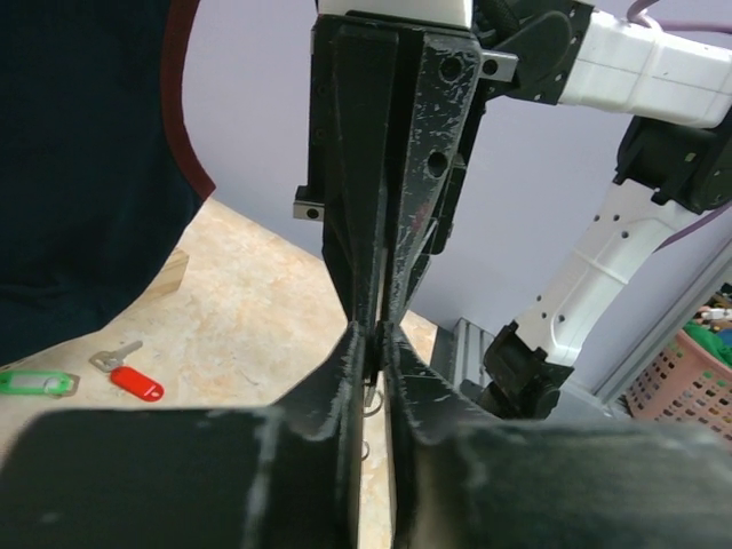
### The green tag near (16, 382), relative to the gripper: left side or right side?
left

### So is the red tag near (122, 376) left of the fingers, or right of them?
left

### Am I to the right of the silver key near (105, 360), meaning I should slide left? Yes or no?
yes

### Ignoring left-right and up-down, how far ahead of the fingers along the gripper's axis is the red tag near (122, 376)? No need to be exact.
10 cm

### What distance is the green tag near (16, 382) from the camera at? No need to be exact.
34 cm

